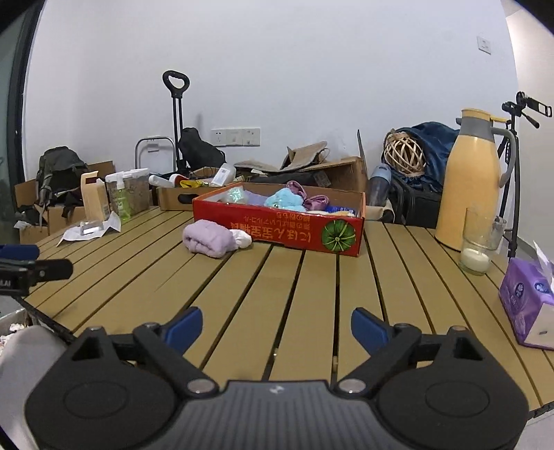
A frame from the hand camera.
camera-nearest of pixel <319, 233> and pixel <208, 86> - Pixel <319, 233>
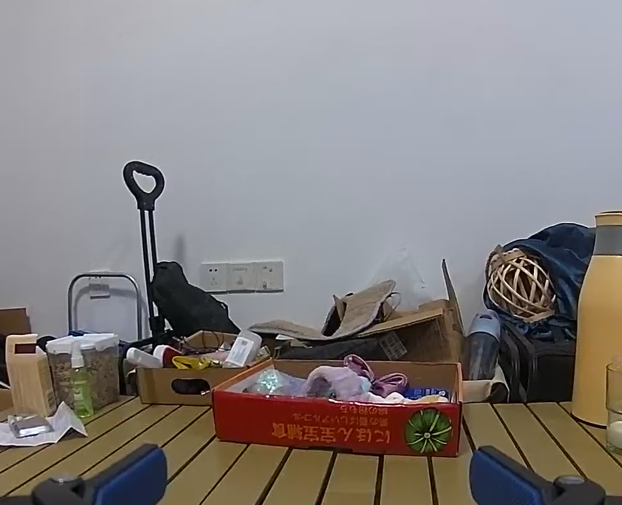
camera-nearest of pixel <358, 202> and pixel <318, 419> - Pixel <318, 419>
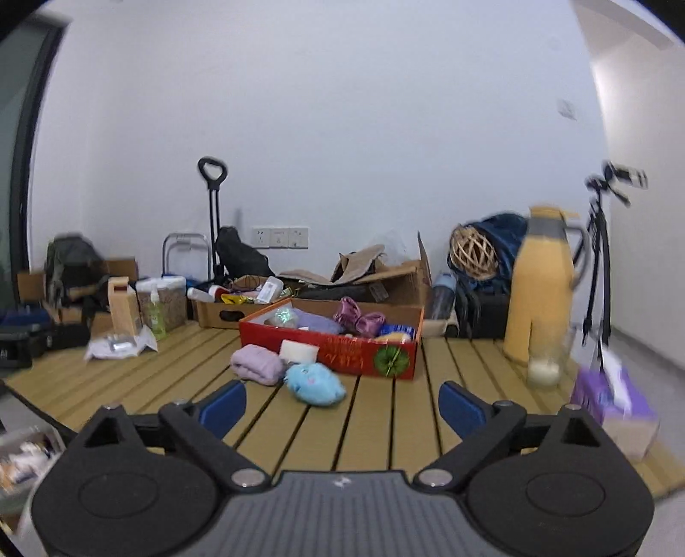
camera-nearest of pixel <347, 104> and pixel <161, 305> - Pixel <161, 305>
